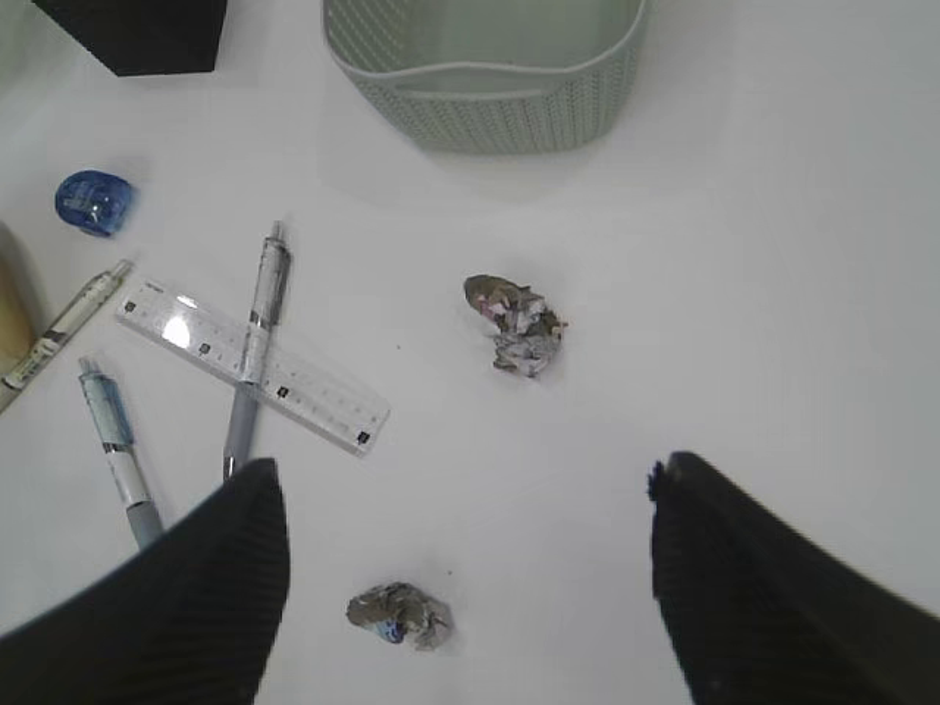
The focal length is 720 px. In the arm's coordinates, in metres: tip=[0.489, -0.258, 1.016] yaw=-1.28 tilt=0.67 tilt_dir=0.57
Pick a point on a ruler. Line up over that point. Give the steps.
Ruler: pixel (315, 395)
Going straight down, the gripper lands at: (563, 479)
Gap right in the image ≈ -0.130 m
Gap up in the image ≈ 0.044 m
Image right, in the arm's axes = (cos(yaw), sin(yaw)) = (cos(-1.28), sin(-1.28)) = (0.287, -0.958)
Image up, in the arm's axes = (-sin(yaw), cos(yaw)) = (0.958, 0.287)
Move = gap right × image right + gap up × image up = -0.130 × (0.287, -0.958) + 0.044 × (0.958, 0.287) = (0.005, 0.137) m
New position = tip + move = (0.489, -0.258) + (0.005, 0.137) = (0.494, -0.121) m
Length of the move = √(0.005² + 0.137²) = 0.137 m
Lined up to begin with (within 0.02 m)? 0.137 ≥ 0.02, so no
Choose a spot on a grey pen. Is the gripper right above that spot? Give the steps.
Grey pen: pixel (275, 257)
Going straight down, the gripper lands at: (563, 479)
Gap right in the image ≈ -0.157 m
Gap up in the image ≈ 0.123 m
Image right, in the arm's axes = (cos(yaw), sin(yaw)) = (cos(-1.28), sin(-1.28)) = (0.287, -0.958)
Image up, in the arm's axes = (-sin(yaw), cos(yaw)) = (0.958, 0.287)
Move = gap right × image right + gap up × image up = -0.157 × (0.287, -0.958) + 0.123 × (0.958, 0.287) = (0.073, 0.186) m
New position = tip + move = (0.489, -0.258) + (0.073, 0.186) = (0.562, -0.072) m
Length of the move = √(0.073² + 0.186²) = 0.200 m
Lined up (within 0.02 m)? 0.200 ≥ 0.02, so no
